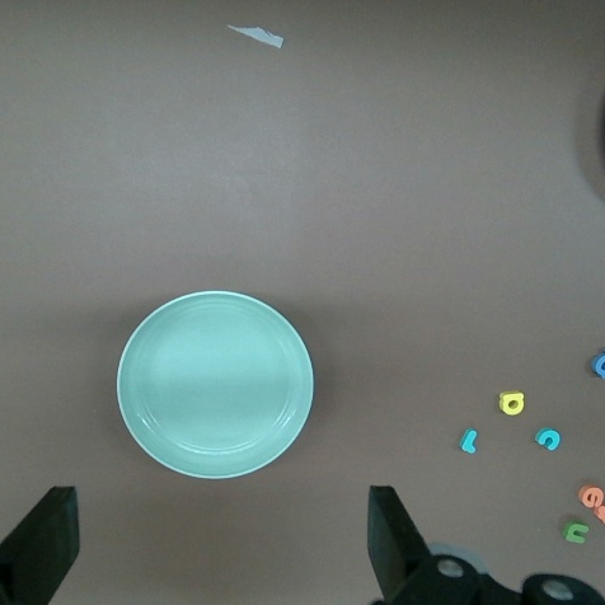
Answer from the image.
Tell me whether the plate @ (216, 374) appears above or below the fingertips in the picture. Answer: Above.
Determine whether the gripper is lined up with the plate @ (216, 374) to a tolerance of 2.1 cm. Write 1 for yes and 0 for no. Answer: 0
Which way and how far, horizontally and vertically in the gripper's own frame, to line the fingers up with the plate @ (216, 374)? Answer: Left: 3.1 cm; down: 3.6 cm.
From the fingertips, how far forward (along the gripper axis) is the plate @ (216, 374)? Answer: ~35.2 cm.
